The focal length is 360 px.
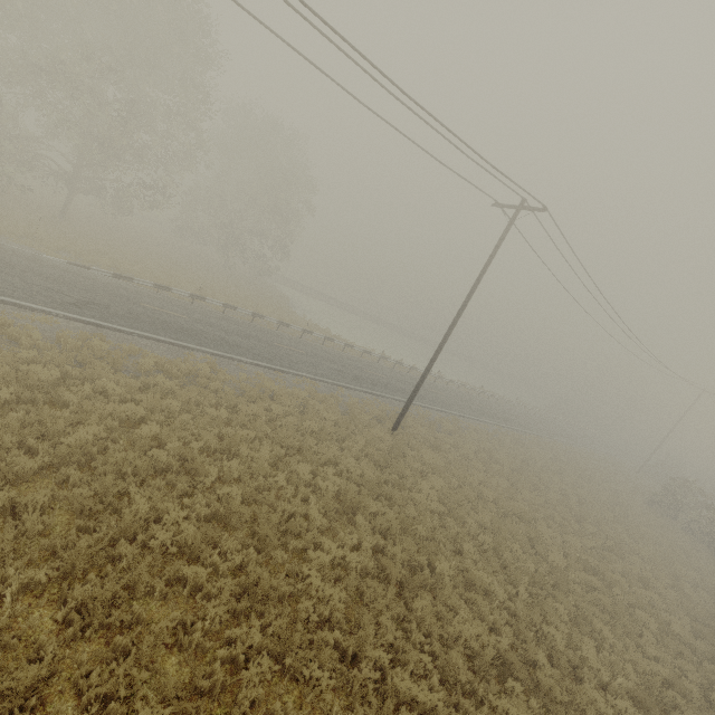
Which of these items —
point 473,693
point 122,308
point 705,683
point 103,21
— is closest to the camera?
point 473,693

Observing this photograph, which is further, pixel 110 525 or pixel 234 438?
pixel 234 438

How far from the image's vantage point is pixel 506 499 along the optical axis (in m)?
16.9

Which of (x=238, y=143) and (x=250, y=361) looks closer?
(x=250, y=361)

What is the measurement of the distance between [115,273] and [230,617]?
65.2ft

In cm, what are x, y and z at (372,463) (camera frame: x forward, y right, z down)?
(1325, 56, 391)

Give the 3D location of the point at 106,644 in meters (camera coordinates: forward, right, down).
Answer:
(5.34, -3.75, 4.28)

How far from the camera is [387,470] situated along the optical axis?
14000 millimetres

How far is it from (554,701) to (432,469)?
8998 millimetres

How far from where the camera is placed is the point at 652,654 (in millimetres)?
10891

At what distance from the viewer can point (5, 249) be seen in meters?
16.3

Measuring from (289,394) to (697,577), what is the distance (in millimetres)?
23012

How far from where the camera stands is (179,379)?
1312 cm

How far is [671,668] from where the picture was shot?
998cm

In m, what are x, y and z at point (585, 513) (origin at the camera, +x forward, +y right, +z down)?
(20.06, 12.82, 8.75)

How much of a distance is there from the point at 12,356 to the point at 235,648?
9868mm

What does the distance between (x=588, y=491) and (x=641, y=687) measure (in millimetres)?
17523

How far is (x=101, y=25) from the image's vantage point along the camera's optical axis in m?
22.8

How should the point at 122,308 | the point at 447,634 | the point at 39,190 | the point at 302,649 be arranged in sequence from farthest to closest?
the point at 39,190 > the point at 122,308 > the point at 447,634 > the point at 302,649

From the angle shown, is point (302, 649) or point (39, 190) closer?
point (302, 649)
